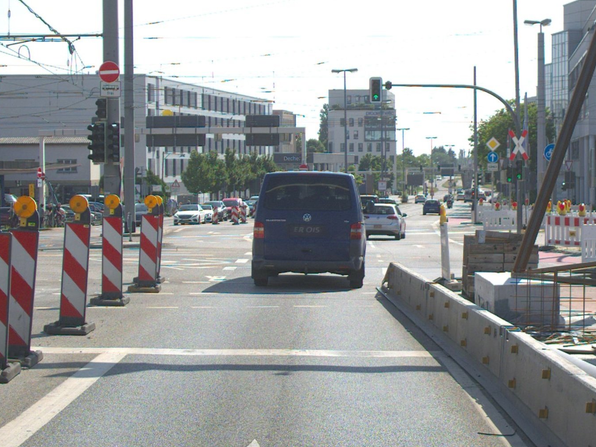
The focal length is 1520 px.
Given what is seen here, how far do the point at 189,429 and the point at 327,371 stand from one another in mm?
3466

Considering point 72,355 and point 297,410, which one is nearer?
point 297,410

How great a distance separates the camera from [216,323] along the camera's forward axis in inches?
707

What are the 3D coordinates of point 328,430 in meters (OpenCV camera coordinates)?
(0.20, 1.34, 9.94)

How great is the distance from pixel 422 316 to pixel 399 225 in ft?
136

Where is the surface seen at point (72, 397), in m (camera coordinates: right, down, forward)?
(-1.69, 1.29, 11.37)

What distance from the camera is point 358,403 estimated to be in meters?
11.3

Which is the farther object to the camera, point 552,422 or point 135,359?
point 135,359

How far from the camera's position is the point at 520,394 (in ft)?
36.2

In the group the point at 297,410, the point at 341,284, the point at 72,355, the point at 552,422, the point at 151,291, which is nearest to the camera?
the point at 552,422

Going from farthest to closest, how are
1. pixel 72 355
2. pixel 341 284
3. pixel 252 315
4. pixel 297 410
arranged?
pixel 341 284
pixel 252 315
pixel 72 355
pixel 297 410

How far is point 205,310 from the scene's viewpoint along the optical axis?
19957 mm

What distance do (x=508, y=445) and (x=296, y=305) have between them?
11703mm

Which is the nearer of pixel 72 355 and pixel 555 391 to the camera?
pixel 555 391

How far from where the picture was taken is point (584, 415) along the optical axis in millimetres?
8308

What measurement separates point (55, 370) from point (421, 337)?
4699 millimetres

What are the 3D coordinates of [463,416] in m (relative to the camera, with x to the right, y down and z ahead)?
(1.15, 1.34, 10.61)

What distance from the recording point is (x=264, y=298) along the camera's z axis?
22.3m

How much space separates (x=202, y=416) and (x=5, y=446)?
1.70m

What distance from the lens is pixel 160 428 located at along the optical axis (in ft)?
32.9

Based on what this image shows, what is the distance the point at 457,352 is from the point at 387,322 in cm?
352

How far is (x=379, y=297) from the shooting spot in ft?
75.6

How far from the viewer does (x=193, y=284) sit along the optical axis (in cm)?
2521
